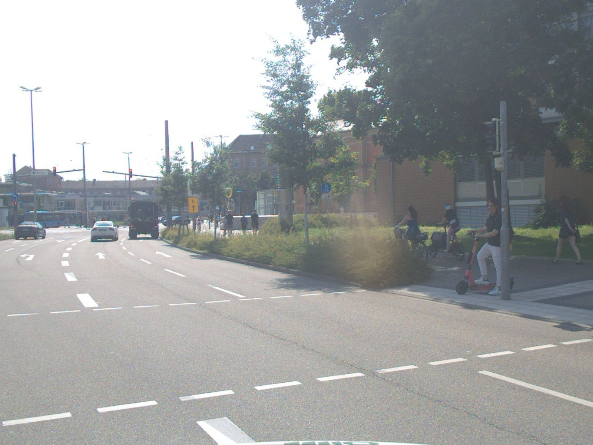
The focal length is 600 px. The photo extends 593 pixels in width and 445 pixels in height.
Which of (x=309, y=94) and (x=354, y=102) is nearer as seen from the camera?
(x=309, y=94)

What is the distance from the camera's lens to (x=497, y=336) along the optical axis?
8044 mm

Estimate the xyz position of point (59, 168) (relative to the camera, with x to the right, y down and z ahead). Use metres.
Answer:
(-22.19, -4.80, 56.22)

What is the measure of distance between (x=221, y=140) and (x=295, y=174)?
1274 cm

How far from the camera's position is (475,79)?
649 inches

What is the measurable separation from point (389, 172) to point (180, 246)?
1517 centimetres

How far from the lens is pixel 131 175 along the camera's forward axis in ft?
192

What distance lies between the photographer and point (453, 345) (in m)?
7.41

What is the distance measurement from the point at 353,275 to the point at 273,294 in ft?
8.80

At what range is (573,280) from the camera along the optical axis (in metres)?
12.8

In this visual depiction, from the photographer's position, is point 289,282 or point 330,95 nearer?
point 289,282

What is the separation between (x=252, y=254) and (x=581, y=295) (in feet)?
40.8

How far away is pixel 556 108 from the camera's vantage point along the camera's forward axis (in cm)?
1709

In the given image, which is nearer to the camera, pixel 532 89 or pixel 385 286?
pixel 385 286

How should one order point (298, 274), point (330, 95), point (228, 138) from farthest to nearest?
point (228, 138) > point (330, 95) > point (298, 274)

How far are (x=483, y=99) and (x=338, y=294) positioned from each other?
32.1ft

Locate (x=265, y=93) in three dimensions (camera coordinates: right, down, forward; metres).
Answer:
(-0.94, -3.79, 18.50)

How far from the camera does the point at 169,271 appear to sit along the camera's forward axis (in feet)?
62.1

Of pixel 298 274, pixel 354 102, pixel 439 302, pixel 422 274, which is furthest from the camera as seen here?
pixel 354 102

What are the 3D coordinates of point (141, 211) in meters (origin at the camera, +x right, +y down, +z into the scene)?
(-12.89, -0.83, 49.77)

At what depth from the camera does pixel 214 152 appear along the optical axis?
30.0 m

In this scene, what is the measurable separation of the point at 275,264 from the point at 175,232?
2510 cm

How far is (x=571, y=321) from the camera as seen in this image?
352 inches
